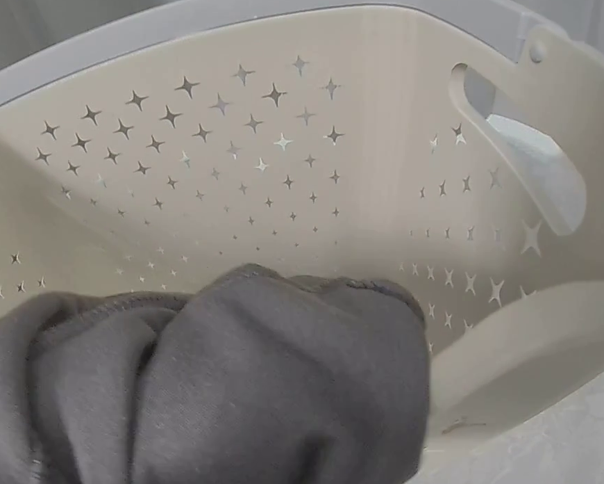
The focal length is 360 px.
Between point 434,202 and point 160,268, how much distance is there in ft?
0.871

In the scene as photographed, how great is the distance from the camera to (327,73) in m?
0.243

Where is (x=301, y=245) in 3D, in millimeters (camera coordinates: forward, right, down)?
(349, 0, 3)

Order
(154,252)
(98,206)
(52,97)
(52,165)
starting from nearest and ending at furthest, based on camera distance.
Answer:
1. (52,97)
2. (52,165)
3. (98,206)
4. (154,252)

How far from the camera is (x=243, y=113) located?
0.258 metres

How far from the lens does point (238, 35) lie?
0.220m

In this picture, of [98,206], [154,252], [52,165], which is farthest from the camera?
[154,252]

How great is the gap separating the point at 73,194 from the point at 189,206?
0.107 metres

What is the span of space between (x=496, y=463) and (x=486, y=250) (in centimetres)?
26.8

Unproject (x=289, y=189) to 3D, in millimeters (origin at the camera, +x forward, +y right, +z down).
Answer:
(306, -10, -44)

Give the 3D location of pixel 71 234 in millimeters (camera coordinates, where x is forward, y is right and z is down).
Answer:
(305, -221, -14)

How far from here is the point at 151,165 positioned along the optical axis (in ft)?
0.907

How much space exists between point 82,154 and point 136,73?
85 millimetres

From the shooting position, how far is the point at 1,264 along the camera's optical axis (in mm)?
239

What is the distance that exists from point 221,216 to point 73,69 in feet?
0.564

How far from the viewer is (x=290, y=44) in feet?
0.750

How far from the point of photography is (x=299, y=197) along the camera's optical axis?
12.28 inches

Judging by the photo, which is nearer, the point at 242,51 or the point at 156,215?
the point at 242,51

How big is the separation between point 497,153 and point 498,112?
625 mm

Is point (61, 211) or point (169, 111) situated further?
point (61, 211)

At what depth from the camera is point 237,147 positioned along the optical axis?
27.7 centimetres

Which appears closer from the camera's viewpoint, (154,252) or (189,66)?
(189,66)

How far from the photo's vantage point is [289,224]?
0.331 m
